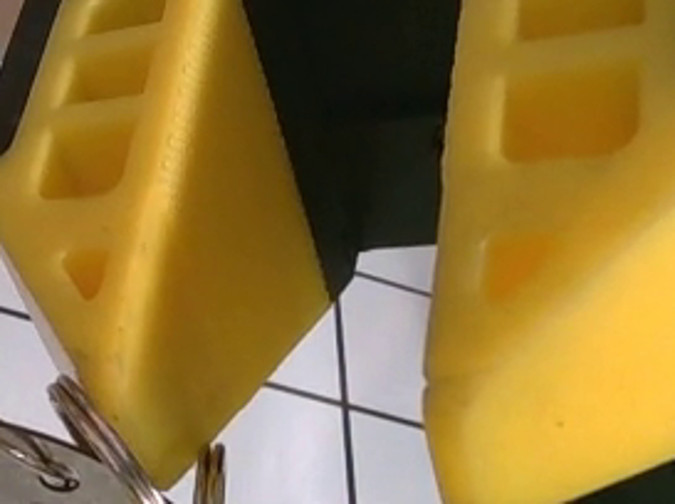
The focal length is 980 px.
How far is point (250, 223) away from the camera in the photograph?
113 millimetres

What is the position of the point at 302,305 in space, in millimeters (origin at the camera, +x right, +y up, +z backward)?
(-5, -7, -129)

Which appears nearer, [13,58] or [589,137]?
[589,137]

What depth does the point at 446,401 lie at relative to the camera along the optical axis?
7.4 centimetres

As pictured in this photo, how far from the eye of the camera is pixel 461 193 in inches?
3.21

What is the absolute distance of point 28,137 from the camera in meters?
0.101

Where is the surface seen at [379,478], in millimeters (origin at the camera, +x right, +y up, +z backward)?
(18, -107, -478)

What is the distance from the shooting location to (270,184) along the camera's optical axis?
4.72 inches

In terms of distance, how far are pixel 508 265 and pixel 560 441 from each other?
1.4 cm

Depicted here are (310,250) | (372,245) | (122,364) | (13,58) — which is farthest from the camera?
(372,245)

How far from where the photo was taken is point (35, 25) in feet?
0.368

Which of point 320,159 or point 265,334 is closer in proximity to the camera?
point 265,334

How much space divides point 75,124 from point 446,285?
45 mm

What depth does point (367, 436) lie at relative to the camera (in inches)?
19.38

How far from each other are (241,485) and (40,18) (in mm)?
349

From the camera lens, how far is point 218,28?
10.7 cm

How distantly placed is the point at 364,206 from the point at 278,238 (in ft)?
0.118

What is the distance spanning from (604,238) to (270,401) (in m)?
0.414

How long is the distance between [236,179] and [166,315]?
2.4 cm

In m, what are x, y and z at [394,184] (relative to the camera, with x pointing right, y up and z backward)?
(0.008, 0.010, -0.152)

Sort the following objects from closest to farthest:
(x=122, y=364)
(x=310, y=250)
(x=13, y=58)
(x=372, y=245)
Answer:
1. (x=122, y=364)
2. (x=13, y=58)
3. (x=310, y=250)
4. (x=372, y=245)

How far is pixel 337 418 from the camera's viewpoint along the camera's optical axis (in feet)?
1.616

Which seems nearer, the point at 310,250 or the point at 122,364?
the point at 122,364
